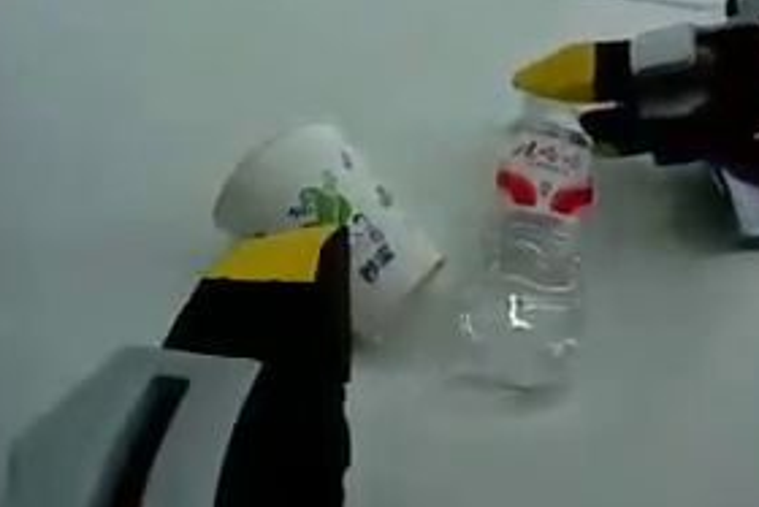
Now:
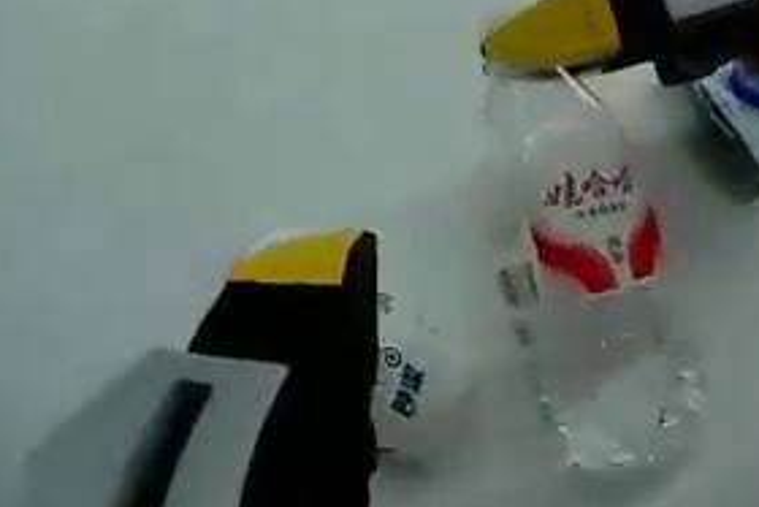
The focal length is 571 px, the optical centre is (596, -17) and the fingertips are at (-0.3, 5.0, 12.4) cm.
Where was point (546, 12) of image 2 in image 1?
[558, 60]
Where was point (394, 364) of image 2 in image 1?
[374, 239]
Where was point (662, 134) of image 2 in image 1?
[663, 174]
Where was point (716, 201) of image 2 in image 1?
[691, 242]
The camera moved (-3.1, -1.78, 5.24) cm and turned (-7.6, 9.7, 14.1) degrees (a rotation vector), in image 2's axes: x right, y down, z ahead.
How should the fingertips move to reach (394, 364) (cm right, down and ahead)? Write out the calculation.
Match in image 1: (374, 239)
Lens distortion: too large to triangulate
Depth ≈ 13.2 cm
Right of the camera ≈ -5.9 cm
Down from the camera ≈ 11.1 cm
From the fingertips = (right, down, depth) - fingertips = (-5.9, 11.1, 13.2) - (-0.3, 5.0, 12.4) = (-5.6, 6.1, 0.8) cm
Between the fingers? no
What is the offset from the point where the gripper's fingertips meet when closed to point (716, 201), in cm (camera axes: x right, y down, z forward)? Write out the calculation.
Match in image 1: (691, 242)
Lens distortion: too large to triangulate
Depth ≈ 29.2 cm
Right of the camera ≈ 6.6 cm
Down from the camera ≈ 12.0 cm
From the fingertips = (right, down, depth) - fingertips = (6.6, 12.0, 29.2) - (-0.3, 5.0, 12.4) = (6.9, 7.0, 16.8) cm
Between the fingers? no
